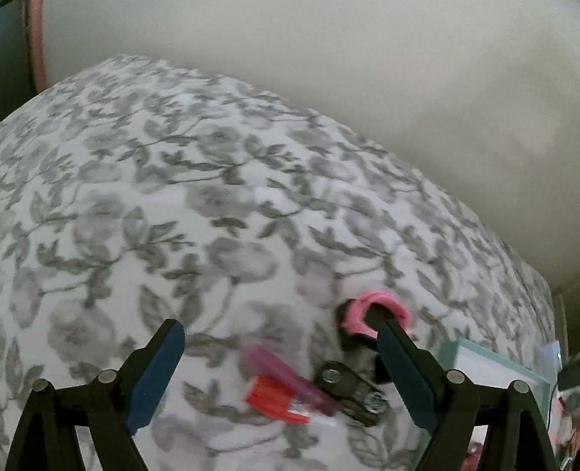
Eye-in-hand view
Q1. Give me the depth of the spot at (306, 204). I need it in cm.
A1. 30.7 centimeters

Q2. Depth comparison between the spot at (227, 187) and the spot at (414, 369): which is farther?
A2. The spot at (227, 187)

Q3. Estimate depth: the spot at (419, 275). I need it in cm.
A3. 29.3 centimeters

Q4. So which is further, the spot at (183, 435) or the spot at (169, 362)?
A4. The spot at (183, 435)

